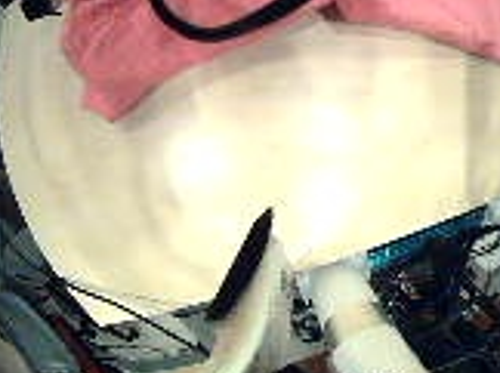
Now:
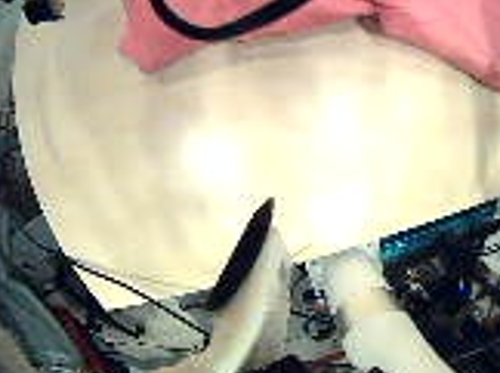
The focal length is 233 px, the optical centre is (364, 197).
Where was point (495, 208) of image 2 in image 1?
[483, 214]
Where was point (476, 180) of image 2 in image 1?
[465, 188]
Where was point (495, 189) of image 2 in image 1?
[484, 195]
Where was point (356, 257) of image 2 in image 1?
[346, 266]
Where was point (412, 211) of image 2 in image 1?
[401, 216]
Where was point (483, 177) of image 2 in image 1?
[472, 184]
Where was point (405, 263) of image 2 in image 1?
[392, 269]
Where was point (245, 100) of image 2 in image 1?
[232, 114]
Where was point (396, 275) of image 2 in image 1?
[383, 282]
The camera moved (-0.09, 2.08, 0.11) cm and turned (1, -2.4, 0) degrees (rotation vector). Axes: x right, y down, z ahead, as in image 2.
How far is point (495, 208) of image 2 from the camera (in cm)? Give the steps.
Same point in image 1: (483, 214)
Lens distortion: too large to triangulate
Estimated depth ≈ 52.5 cm
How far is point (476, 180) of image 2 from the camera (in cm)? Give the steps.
Same point in image 1: (465, 188)
Lens distortion: too large to triangulate
Estimated depth ≈ 39.1 cm
